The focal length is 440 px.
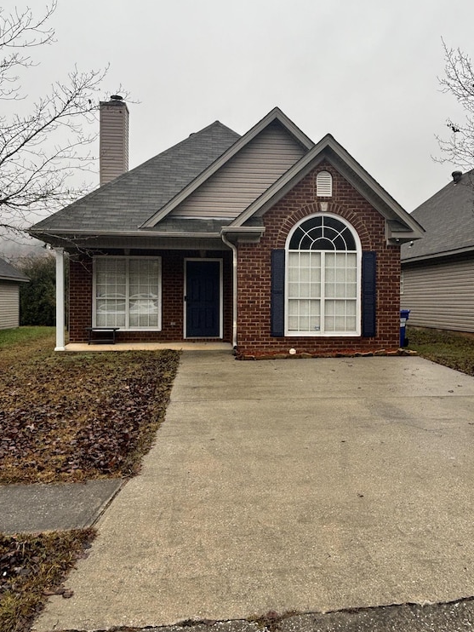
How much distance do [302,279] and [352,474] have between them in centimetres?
668

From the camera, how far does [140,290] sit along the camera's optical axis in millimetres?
12274

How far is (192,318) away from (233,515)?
9643 millimetres

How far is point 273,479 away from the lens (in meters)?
3.60

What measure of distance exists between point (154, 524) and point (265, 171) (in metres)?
10.8

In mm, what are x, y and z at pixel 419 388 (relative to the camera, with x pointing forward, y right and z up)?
(6809, 2834, -1128)

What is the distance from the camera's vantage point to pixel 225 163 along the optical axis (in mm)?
11861

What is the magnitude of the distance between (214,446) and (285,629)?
2458 millimetres

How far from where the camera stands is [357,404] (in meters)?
5.90

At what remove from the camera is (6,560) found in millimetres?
2519

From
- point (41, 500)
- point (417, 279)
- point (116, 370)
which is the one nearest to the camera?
point (41, 500)

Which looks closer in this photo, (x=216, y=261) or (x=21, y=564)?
(x=21, y=564)

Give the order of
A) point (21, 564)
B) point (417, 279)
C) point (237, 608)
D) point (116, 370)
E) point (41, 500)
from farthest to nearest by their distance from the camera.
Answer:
point (417, 279) > point (116, 370) > point (41, 500) > point (21, 564) > point (237, 608)

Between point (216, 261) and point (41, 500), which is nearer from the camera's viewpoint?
point (41, 500)

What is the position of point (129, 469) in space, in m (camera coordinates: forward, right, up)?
(3.85, -0.92, -1.31)

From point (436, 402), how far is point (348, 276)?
4.55 meters

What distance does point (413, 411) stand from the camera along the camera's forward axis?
5504 mm

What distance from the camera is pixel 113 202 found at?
11992mm

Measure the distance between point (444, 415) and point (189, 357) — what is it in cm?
596

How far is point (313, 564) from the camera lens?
7.97 feet

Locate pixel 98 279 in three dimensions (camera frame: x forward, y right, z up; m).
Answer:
(12.13, -3.79, 1.00)

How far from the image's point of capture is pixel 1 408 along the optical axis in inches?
237

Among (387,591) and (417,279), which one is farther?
(417,279)
